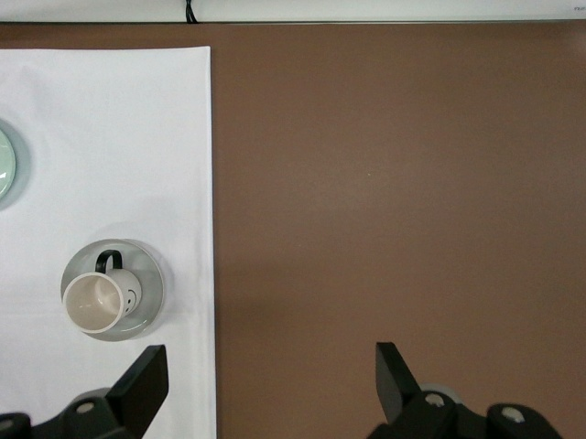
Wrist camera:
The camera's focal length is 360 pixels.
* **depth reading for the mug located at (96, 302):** 63.2 centimetres
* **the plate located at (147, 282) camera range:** 63.9 centimetres
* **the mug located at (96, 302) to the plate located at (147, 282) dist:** 9.8 centimetres
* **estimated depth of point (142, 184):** 64.2 centimetres
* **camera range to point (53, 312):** 64.5 centimetres
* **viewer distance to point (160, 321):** 64.3 centimetres
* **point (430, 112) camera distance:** 64.1 centimetres
